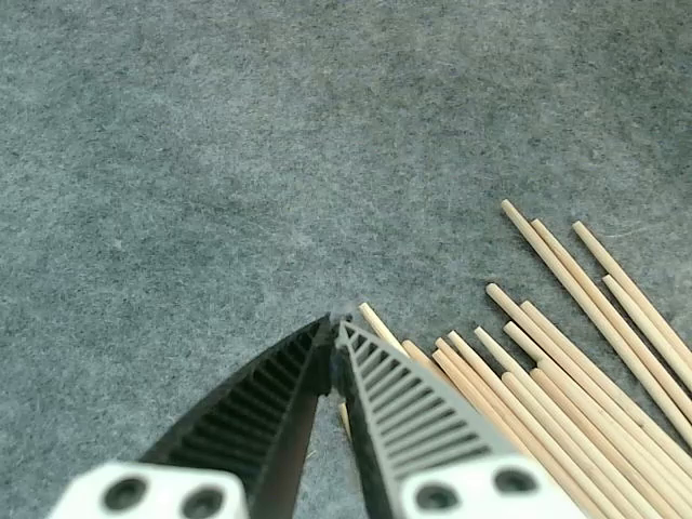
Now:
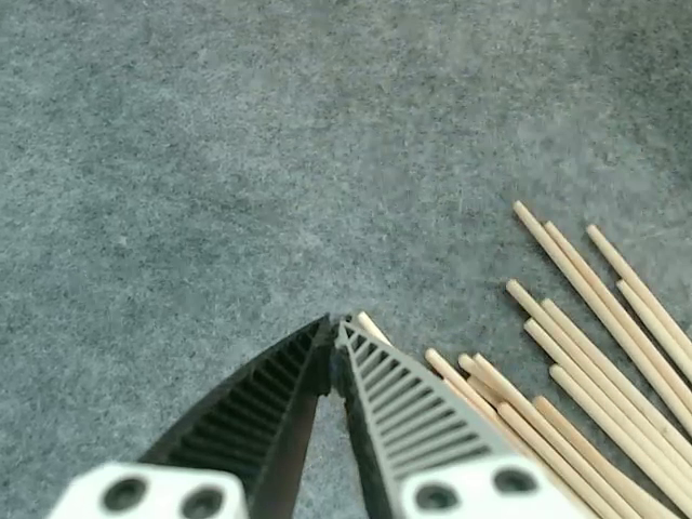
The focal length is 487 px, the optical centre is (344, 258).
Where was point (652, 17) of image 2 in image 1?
[636, 16]
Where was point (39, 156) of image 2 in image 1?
[34, 162]
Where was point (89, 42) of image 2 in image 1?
[81, 49]
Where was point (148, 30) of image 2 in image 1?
[140, 37]
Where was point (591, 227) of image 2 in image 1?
[578, 223]
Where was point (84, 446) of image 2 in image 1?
[84, 444]
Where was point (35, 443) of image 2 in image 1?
[35, 443]
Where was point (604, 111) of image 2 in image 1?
[590, 110]
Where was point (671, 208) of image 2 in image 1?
[657, 203]
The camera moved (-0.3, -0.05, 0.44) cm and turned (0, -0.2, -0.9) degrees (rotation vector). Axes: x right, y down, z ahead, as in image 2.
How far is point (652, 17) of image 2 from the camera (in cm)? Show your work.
In image 1: (636, 16)
Lens distortion: small
With the camera's turn undone = (636, 16) rotated by (0, 0.2, 0.9) degrees = (642, 20)
Parallax in x = 642 - 652 = -10 px
Pixels from centre = 642 - 344 = 298 px
Depth = (focal length · move right - pixels from centre · move ahead) / parallax = (487 · (-0.3) - 298 · 0.44) / (-10) = (-146.1 - 131.12) / (-10) = -277.22 / (-10) = 27.7 cm
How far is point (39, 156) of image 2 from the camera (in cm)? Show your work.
In image 1: (34, 162)
Lens distortion: small
With the camera's turn undone = (34, 162) rotated by (0, 0.2, 0.9) degrees = (38, 157)
Parallax in x = 38 - 39 = -1 px, too small to triangulate
Depth by eye ≈ 24.3 cm
